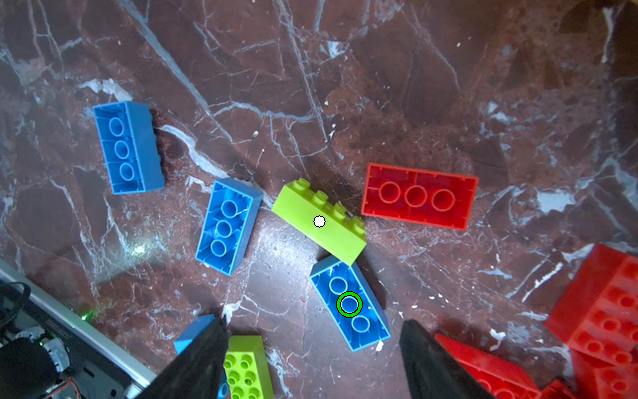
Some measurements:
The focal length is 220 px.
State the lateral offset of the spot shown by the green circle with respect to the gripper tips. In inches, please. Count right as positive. 1.2
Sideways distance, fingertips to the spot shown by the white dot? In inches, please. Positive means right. 0.3
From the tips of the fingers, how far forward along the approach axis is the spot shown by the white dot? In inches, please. 2.5
